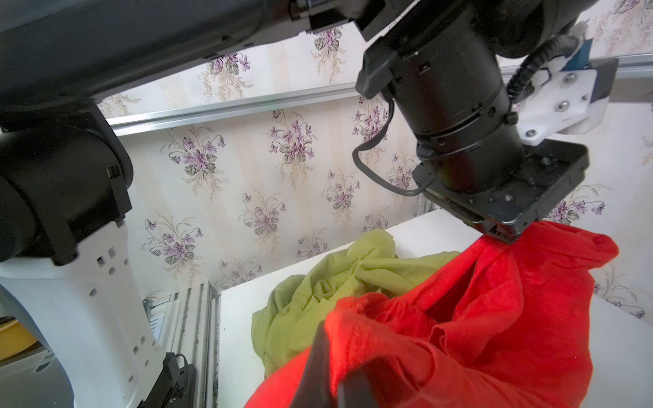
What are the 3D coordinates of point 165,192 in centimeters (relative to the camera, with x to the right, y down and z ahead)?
(-36.4, -1.9, 50.4)

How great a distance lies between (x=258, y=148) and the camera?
54.9cm

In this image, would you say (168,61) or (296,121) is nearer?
(168,61)

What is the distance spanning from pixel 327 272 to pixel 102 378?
0.993ft

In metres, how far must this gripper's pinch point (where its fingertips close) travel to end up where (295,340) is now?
0.252

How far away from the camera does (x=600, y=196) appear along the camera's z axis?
44.8 cm

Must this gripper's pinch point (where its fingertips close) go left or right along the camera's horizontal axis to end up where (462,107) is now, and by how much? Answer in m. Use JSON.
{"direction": "right", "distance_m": 0.074}

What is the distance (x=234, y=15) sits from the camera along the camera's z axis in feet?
0.337

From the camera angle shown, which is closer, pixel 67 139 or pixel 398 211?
pixel 67 139

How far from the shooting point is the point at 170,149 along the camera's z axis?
48.0cm

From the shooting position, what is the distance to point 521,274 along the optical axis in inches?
7.57

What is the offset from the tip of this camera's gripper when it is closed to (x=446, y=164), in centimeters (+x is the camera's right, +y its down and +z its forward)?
(7.9, -7.4, 6.1)

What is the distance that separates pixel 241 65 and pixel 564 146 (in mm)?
527

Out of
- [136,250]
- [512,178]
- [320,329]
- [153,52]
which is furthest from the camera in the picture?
[136,250]

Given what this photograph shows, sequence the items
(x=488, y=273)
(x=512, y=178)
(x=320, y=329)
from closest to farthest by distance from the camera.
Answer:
(x=320, y=329) < (x=512, y=178) < (x=488, y=273)

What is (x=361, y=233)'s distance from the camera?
77.0 centimetres

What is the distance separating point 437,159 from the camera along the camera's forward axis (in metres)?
0.154

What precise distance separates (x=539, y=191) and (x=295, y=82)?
1.663 feet

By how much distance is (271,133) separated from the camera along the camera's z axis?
550 millimetres

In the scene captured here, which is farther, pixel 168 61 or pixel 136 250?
pixel 136 250

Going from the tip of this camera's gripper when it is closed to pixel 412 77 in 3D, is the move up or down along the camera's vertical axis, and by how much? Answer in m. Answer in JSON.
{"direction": "up", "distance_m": 0.112}

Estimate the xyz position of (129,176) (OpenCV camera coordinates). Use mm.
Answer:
(-178, -21, 202)

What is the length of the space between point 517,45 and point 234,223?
0.595m

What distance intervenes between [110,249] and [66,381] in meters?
0.129

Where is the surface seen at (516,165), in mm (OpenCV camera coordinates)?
(125, -23, 154)

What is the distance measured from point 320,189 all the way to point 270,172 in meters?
0.149

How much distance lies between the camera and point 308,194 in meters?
0.645
